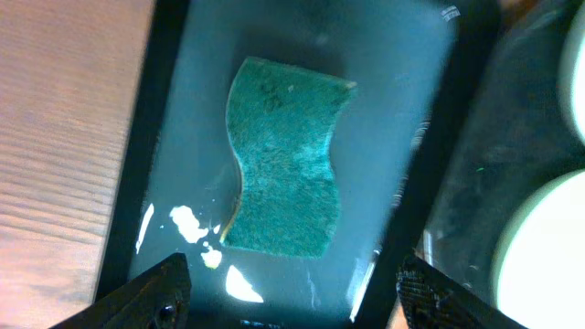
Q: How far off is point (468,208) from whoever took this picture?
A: 237 mm.
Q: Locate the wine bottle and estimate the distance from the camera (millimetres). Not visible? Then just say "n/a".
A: n/a
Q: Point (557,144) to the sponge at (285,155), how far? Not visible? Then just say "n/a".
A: 226 mm.
